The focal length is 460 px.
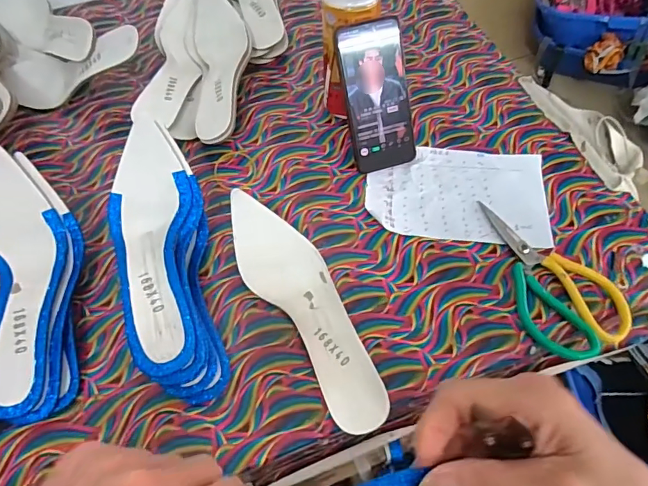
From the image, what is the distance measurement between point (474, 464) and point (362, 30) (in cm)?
43.9

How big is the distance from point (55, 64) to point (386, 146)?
481 millimetres

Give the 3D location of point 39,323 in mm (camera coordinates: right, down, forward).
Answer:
(-263, 75, 426)

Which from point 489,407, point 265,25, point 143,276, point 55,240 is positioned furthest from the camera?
point 265,25

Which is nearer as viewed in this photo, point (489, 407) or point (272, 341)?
point (489, 407)

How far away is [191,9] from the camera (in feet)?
2.180

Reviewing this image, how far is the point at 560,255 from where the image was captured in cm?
49.2

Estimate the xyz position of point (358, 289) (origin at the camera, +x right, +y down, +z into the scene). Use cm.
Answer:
(3.6, 4.8, 47.6)

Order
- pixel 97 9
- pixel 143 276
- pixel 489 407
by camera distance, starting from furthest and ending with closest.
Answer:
pixel 97 9 > pixel 143 276 > pixel 489 407

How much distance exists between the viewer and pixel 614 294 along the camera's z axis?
0.463 meters

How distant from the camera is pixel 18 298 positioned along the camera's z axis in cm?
43.9

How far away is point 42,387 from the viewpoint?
408mm

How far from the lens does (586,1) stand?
1561mm

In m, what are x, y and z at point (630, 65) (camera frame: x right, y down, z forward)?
(1.043, -0.603, 1.542)

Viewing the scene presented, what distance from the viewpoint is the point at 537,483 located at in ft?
0.681

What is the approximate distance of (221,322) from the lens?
458 mm

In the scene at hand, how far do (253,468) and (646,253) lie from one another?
46.0 centimetres

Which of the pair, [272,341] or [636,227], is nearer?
[272,341]

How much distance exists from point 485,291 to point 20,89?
2.185 ft

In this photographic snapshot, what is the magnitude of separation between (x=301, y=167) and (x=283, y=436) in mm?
308

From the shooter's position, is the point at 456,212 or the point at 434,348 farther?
the point at 456,212

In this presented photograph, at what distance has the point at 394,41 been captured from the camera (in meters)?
0.504

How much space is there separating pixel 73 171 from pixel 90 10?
353 mm
